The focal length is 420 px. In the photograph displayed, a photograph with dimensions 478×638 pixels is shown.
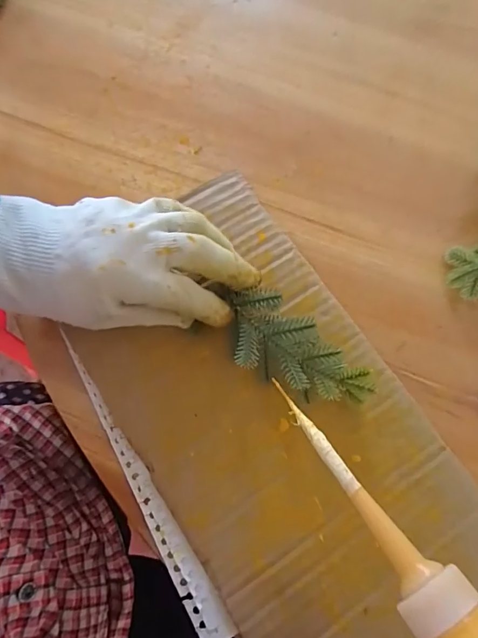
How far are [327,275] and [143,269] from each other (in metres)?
0.142

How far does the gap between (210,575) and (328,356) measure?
0.485ft

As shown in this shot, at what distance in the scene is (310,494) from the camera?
0.262 meters

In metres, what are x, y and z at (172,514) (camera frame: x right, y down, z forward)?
(-0.041, 0.121, 0.262)

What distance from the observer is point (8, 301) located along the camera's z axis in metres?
0.242

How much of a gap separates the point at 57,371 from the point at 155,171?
0.544 ft

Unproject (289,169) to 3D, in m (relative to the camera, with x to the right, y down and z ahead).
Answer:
(0.039, -0.115, 0.329)

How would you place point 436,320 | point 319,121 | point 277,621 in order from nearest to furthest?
1. point 277,621
2. point 436,320
3. point 319,121

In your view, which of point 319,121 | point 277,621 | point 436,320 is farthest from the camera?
point 319,121

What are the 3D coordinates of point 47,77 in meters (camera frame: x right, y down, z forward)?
(-0.159, -0.200, 0.351)

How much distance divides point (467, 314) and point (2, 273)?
0.978 ft

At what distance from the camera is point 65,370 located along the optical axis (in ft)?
0.929

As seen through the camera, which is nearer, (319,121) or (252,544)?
(252,544)

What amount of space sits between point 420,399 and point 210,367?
0.468 feet

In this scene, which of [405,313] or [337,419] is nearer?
[337,419]

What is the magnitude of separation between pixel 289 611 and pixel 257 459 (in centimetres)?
8.6

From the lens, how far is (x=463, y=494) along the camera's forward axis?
0.261 meters

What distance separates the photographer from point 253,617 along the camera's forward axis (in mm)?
246

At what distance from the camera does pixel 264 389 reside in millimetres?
277

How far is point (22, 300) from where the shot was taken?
0.787ft

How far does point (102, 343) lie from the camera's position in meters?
0.285

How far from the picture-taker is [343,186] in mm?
325

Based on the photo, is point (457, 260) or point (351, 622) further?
point (457, 260)
